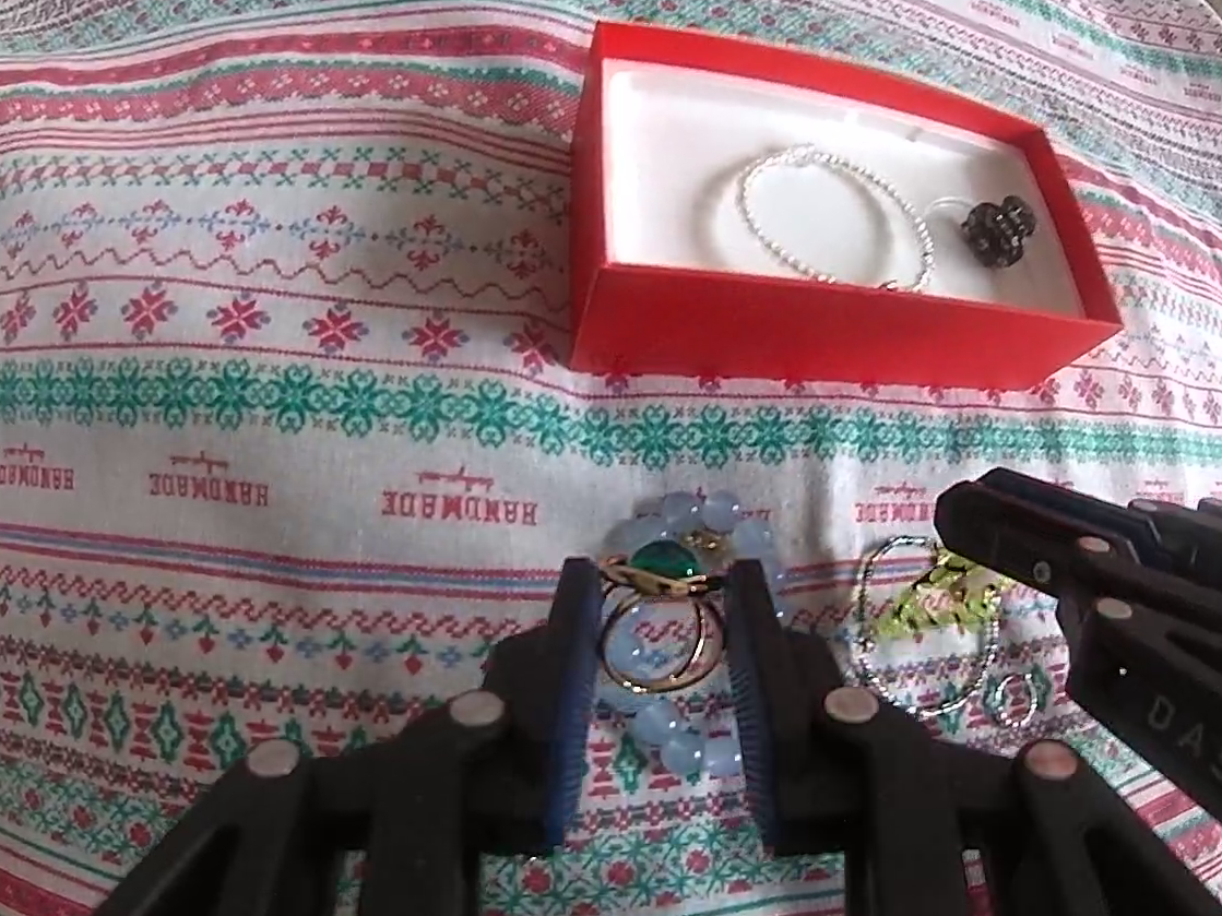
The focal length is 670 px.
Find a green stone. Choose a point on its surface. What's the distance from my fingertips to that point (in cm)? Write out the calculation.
Where the fingertips would meet: pixel (656, 588), depth ≈ 13.1 cm
Green stone: pixel (672, 561), depth ≈ 12.4 cm
Ahead = object depth - fingertip depth = 12.4 - 13.1 = -0.7 cm
Right of the fingertips ≈ 0.3 cm
Down from the fingertips ≈ -0.7 cm
Total distance = √(ahead² + right² + down²) = √((-0.7)² + 0.3² + (-0.7)²) = 1.0 cm
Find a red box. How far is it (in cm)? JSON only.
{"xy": [677, 319], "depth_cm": 17.1}
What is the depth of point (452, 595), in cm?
15.9
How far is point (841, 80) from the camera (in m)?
0.203
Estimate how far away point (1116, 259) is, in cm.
28.0
